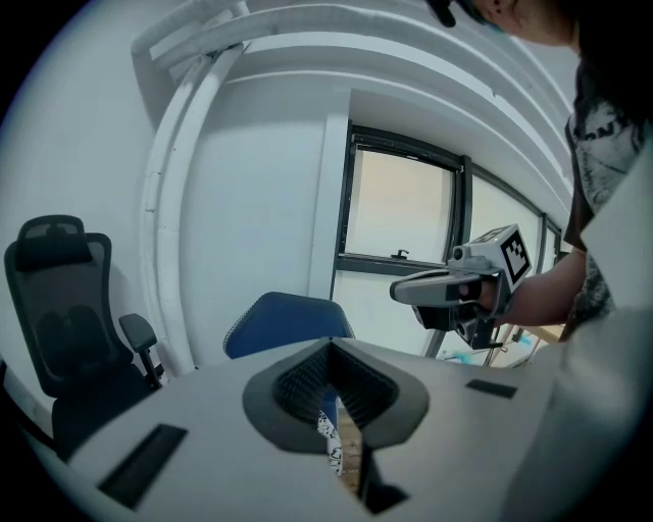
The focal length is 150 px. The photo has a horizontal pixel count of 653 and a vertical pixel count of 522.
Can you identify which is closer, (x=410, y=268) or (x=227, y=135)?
(x=227, y=135)

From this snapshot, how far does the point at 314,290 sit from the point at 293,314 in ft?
0.60

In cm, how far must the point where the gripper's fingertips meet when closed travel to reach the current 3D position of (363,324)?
104.3

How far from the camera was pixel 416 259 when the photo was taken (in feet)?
3.30

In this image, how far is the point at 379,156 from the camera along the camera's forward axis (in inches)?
34.72

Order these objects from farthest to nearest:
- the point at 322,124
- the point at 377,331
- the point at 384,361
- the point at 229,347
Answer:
the point at 377,331 → the point at 322,124 → the point at 229,347 → the point at 384,361

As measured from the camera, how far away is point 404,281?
0.18 m

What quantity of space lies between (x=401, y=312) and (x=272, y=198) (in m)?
1.09

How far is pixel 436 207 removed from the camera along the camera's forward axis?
0.94 m

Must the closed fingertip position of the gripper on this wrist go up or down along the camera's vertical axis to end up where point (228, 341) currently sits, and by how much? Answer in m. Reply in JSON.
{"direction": "down", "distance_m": 0.217}

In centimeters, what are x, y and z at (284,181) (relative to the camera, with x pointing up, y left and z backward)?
(34.3, 18.2, -60.6)

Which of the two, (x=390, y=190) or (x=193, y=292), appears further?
(x=390, y=190)

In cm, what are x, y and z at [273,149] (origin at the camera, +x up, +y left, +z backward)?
(50.5, 23.6, -58.2)

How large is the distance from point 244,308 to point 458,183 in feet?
5.22

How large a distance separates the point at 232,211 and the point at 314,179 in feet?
1.32

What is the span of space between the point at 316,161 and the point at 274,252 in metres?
0.43

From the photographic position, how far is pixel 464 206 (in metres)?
0.83

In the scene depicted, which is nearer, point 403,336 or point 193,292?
point 193,292

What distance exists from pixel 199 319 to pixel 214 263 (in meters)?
0.38

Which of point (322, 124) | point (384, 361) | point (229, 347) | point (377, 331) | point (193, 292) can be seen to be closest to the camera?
point (384, 361)

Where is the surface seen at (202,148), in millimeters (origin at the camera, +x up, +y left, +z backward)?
(601, 656, -570)

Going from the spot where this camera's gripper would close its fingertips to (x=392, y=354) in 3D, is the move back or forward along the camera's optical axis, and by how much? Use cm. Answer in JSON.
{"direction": "back", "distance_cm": 3.4}

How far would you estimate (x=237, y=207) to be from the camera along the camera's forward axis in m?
0.62

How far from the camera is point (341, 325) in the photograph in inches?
18.48

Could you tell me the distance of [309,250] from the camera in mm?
648

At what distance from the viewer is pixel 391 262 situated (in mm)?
941

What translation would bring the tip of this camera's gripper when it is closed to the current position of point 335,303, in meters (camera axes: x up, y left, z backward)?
(-0.086, -0.021, -0.391)
